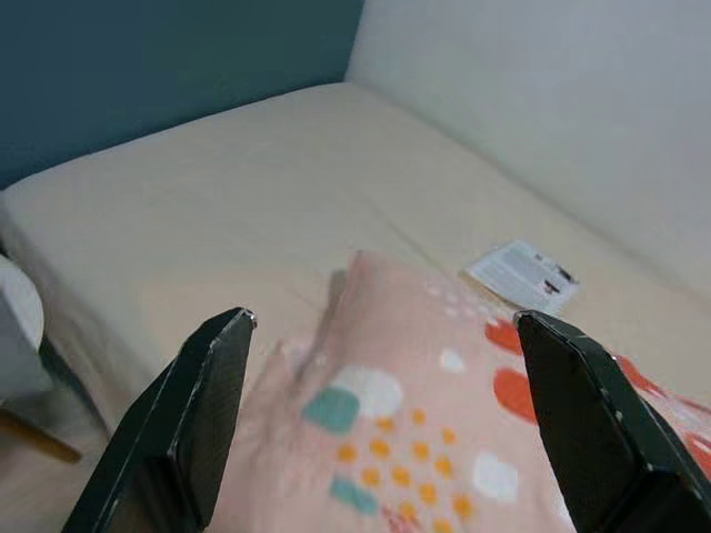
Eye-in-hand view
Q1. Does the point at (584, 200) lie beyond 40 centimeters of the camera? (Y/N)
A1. Y

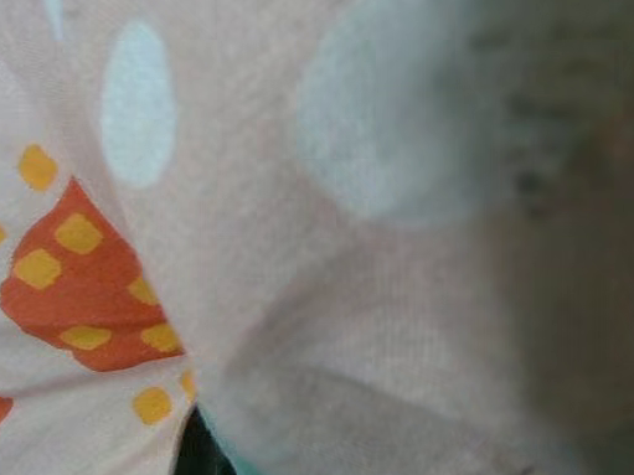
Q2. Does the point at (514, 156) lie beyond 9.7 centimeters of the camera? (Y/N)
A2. N

